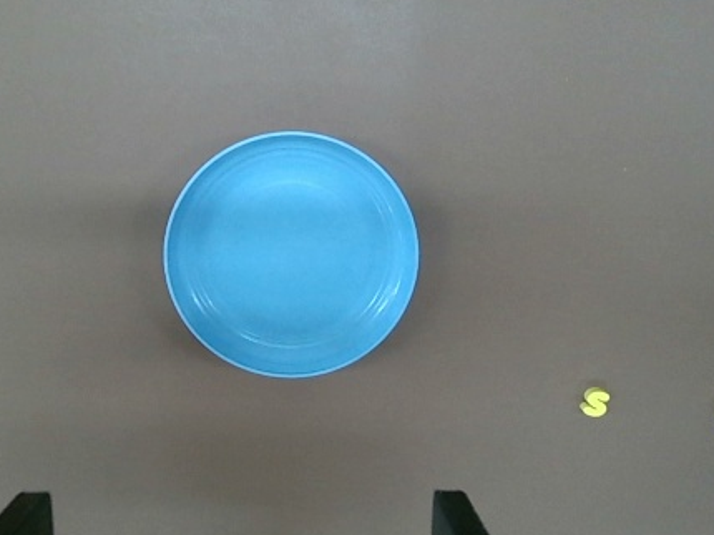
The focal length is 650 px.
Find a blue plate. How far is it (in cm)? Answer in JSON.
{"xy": [289, 250], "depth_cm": 51.6}
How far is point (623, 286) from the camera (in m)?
0.534
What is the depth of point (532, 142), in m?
0.501
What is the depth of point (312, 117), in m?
0.495
